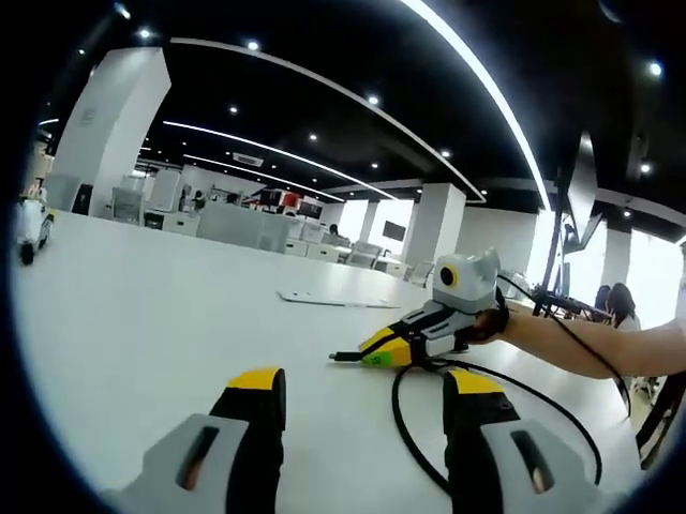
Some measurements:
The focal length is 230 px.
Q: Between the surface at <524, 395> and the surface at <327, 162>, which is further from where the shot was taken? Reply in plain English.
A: Between the surface at <327, 162> and the surface at <524, 395>, the greater distance from the camera belongs to the surface at <327, 162>.
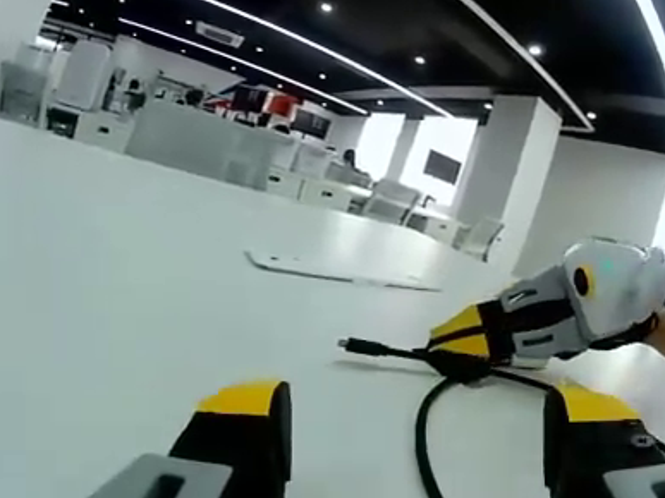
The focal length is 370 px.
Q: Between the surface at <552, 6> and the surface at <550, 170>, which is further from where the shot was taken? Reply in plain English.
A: Between the surface at <550, 170> and the surface at <552, 6>, the greater distance from the camera belongs to the surface at <550, 170>.
